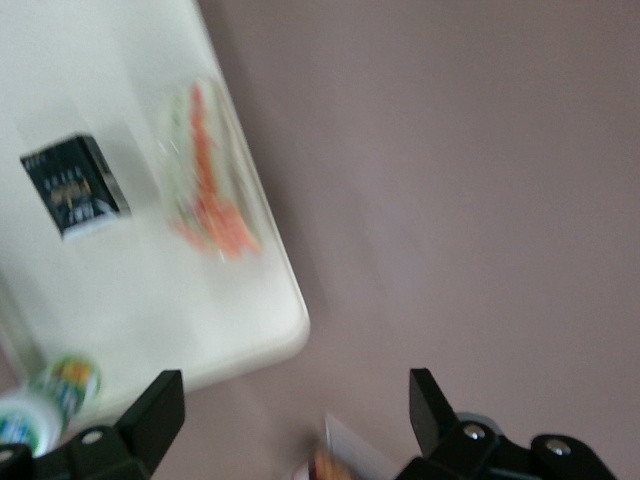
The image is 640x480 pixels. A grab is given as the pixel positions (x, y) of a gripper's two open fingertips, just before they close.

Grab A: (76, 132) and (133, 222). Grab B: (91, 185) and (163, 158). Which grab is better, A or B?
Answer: A

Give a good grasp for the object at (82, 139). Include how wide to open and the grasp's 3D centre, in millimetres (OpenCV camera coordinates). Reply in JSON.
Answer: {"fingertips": [[58, 137], [85, 240]], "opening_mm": 90, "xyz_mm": [-220, -44, 333]}

